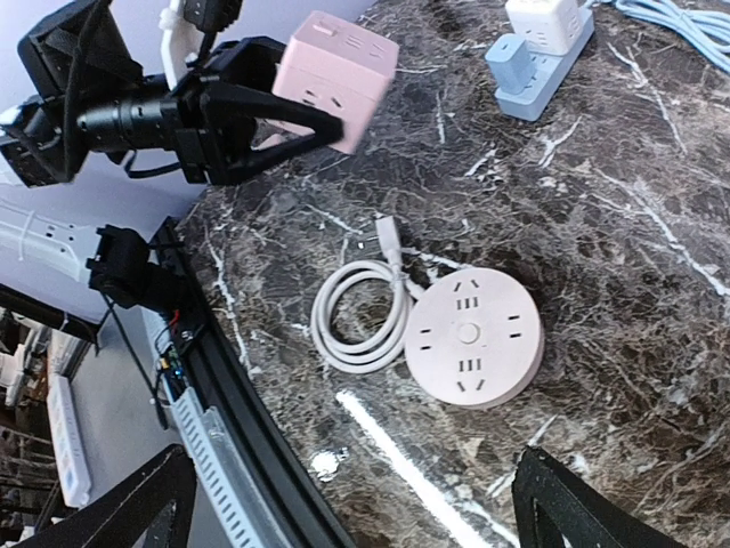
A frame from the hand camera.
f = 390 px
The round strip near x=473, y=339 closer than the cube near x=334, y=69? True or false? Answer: False.
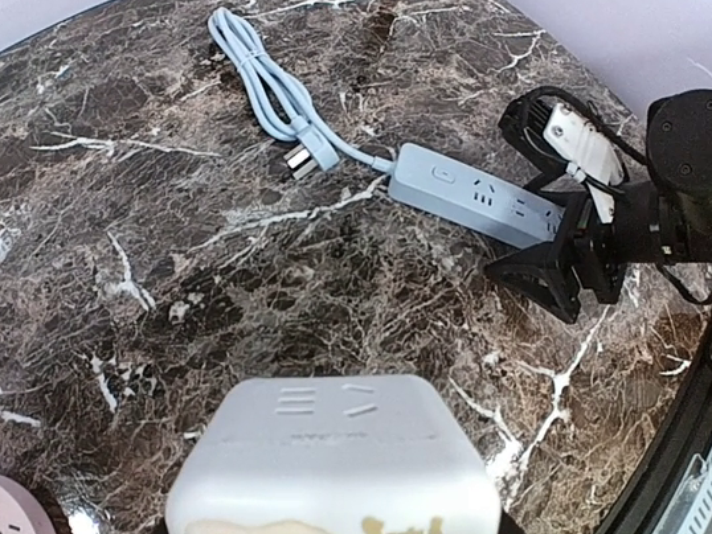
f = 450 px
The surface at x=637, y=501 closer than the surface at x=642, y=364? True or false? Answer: True.
